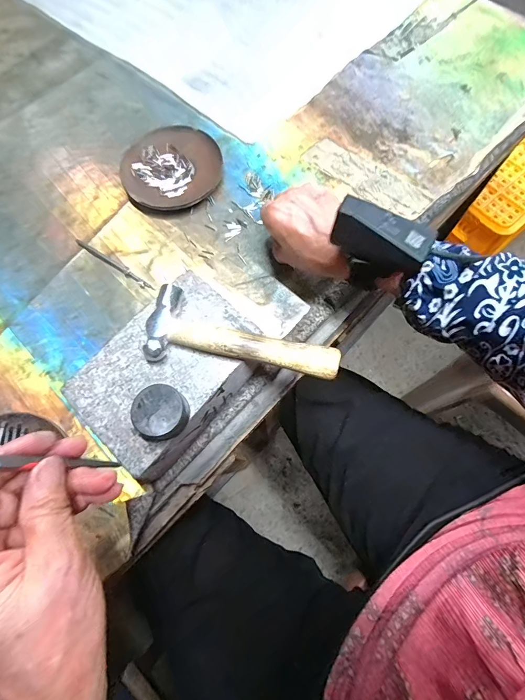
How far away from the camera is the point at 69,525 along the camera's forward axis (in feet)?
0.588

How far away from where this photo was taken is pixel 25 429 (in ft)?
1.043

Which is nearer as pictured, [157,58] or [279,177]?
[279,177]

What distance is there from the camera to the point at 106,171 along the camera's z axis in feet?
1.349

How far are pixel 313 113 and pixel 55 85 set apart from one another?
0.347 m

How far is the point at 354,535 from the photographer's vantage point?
0.399 metres

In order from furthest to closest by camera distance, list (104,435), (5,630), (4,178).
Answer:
(4,178)
(104,435)
(5,630)

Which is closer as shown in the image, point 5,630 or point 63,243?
point 5,630

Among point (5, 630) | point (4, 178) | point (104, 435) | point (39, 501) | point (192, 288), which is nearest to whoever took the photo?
point (5, 630)

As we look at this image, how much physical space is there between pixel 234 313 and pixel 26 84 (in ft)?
1.558

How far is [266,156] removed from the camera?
42.2cm

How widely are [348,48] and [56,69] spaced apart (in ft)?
1.297

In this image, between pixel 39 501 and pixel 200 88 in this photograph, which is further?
pixel 200 88

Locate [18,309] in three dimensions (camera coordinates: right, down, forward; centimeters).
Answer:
(-25.5, -4.2, 36.8)

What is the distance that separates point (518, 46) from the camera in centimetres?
46.6

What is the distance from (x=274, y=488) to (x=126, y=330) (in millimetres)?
641

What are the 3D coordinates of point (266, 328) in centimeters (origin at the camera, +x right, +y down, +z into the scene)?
(0.4, -2.2, 35.1)

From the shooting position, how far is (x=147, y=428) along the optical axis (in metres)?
0.247

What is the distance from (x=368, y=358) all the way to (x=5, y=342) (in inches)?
30.29

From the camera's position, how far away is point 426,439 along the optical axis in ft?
1.258

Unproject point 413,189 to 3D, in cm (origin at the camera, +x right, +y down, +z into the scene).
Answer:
(17.2, -18.2, 40.3)

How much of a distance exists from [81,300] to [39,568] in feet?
0.902

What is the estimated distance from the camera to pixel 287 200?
0.306m
